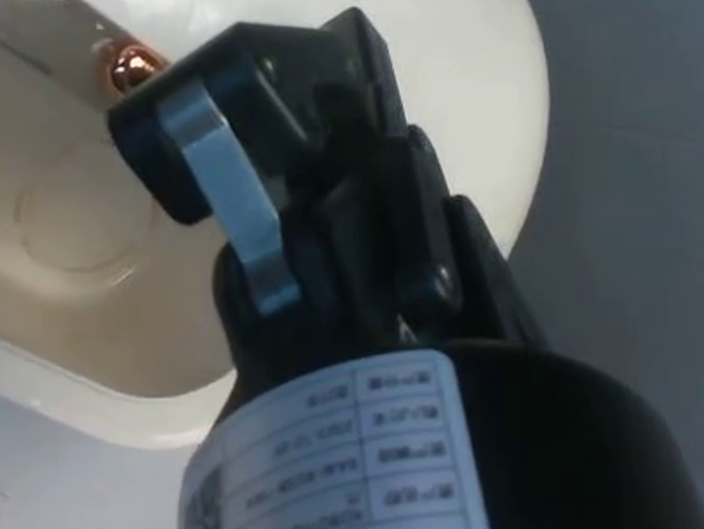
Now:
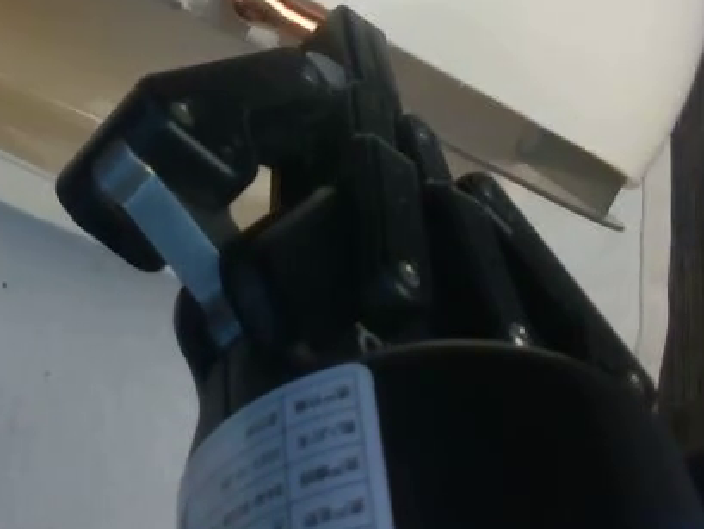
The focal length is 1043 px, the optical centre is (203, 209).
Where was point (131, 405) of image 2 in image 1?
out of view
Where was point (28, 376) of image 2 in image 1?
out of view
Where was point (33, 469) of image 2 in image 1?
out of view
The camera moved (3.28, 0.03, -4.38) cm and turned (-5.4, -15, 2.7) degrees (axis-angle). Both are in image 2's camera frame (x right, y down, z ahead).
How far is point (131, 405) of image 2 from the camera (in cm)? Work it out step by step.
In image 1: out of view, so can't triangulate
Depth ≈ 61.2 cm
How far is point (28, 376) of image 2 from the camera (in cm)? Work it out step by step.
In image 1: out of view, so can't triangulate
Depth ≈ 59.5 cm
